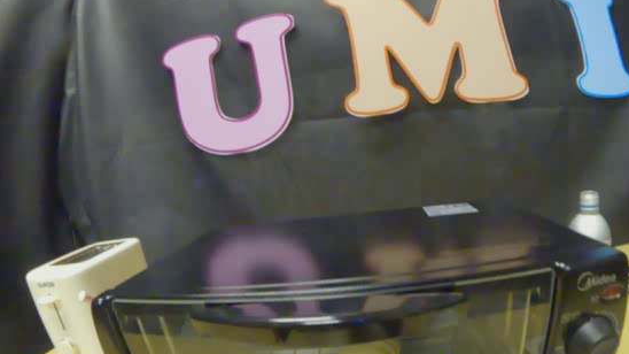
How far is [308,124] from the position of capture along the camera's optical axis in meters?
0.685

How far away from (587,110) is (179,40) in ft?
2.774

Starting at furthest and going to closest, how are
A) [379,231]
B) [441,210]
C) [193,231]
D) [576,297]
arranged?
[193,231] > [441,210] > [379,231] > [576,297]

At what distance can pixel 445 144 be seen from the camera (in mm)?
638

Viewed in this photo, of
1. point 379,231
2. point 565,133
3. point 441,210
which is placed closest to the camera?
point 379,231

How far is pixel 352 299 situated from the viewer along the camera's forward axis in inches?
7.05

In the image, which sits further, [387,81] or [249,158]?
[249,158]

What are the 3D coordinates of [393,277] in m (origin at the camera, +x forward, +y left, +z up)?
(0.192, -0.042, -0.061)

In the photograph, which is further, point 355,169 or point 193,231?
point 193,231

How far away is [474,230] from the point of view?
259 millimetres

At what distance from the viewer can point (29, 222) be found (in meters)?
0.663

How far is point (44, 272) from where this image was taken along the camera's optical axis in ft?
1.335

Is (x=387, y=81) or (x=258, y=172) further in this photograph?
(x=258, y=172)

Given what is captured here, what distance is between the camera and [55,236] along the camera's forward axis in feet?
2.418

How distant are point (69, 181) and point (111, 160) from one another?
0.484ft

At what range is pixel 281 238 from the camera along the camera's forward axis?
12.65 inches

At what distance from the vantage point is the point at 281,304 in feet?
0.599

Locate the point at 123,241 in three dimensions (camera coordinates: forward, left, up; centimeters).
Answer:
(59.7, 34.1, -12.1)

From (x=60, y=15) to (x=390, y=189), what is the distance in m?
1.010

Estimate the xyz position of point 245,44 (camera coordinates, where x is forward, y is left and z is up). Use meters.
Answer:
(0.702, 0.140, 0.307)

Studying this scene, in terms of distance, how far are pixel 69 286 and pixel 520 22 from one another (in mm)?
890

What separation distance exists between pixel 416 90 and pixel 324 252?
0.478 metres

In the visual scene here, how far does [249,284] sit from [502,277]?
142mm
